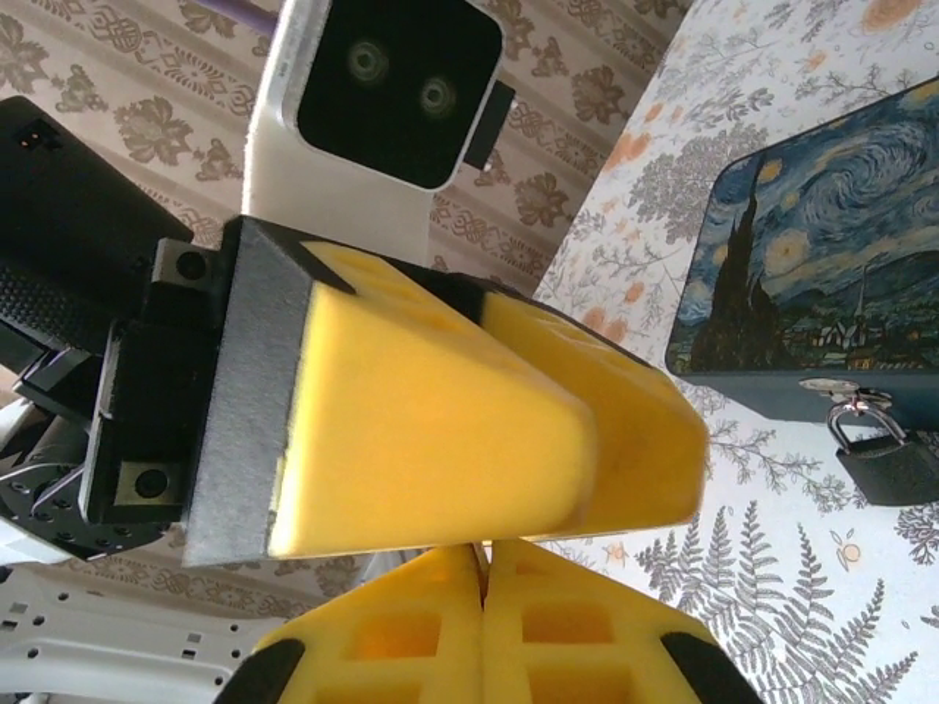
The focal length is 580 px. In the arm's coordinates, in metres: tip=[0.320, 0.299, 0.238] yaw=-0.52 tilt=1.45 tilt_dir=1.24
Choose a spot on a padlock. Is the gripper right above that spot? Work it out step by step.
Padlock: pixel (895, 468)
Spot straight below the gripper: (481, 569)
Error right in the image ≈ 0.015 m
Error up in the image ≈ 0.099 m
Image right, in the arm's axes = (cos(yaw), sin(yaw)) = (cos(-0.52), sin(-0.52)) = (0.868, -0.497)
Image up, in the arm's axes = (-sin(yaw), cos(yaw)) = (0.497, 0.868)
Move = error right × image right + error up × image up = 0.015 × (0.868, -0.497) + 0.099 × (0.497, 0.868) = (0.062, 0.078) m
Target = tip + move = (0.320, 0.299) + (0.062, 0.078) = (0.382, 0.377) m
Length of the move = √(0.062² + 0.078²) = 0.100 m
Lined up (within 0.02 m)? 0.100 ≥ 0.02, so no
